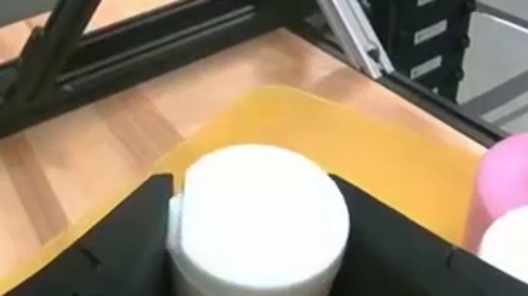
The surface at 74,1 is 7.7 centimeters above the table.
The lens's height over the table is 24.0 centimeters.
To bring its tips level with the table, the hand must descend 16.0 centimeters.
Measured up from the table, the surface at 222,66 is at 0.0 centimeters.
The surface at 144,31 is 1.5 centimeters above the table.
